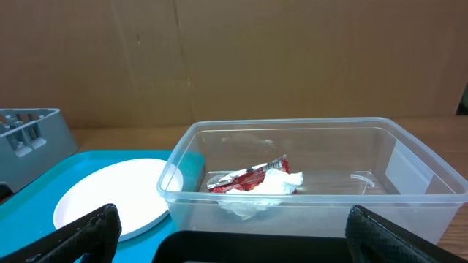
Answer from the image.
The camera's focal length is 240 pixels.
How far is the round plate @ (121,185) displaced sideways from the gripper fingers (m)? 0.195 m to the left.
How far in the gripper's pointing direction does the round plate lie beyond the fingertips (m)? Around 0.260 m.
